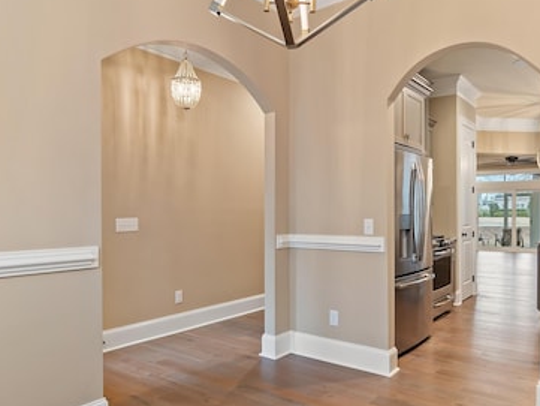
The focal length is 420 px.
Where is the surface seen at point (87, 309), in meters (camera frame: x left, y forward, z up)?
(0.99, 2.44, -0.60)

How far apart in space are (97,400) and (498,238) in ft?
43.0

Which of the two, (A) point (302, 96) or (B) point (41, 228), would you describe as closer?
(B) point (41, 228)

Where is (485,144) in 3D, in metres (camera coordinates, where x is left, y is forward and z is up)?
(-4.75, 8.81, 1.27)

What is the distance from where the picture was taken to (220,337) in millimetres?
4148

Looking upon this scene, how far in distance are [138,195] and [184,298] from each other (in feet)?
3.84

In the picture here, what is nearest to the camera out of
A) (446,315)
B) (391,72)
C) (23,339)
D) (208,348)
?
(23,339)

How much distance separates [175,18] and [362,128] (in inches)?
59.3

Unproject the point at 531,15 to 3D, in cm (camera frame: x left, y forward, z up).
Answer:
(-161, 247, 114)

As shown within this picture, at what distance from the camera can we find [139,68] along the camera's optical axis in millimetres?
4180

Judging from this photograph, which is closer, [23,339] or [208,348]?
[23,339]

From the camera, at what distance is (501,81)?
5.58 m

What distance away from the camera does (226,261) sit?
493 centimetres

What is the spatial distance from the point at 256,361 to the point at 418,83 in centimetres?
311

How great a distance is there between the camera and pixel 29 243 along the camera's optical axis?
7.33 feet

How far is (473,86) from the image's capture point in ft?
19.0

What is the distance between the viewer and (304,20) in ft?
5.58

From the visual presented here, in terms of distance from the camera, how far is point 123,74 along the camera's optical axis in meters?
4.06

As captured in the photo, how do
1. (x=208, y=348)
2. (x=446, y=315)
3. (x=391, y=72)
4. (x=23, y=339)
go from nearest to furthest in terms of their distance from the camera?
(x=23, y=339) → (x=391, y=72) → (x=208, y=348) → (x=446, y=315)

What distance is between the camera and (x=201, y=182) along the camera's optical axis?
185 inches

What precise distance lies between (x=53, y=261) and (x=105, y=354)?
5.90 feet

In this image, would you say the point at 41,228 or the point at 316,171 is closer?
the point at 41,228

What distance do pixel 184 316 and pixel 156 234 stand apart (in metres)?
0.92
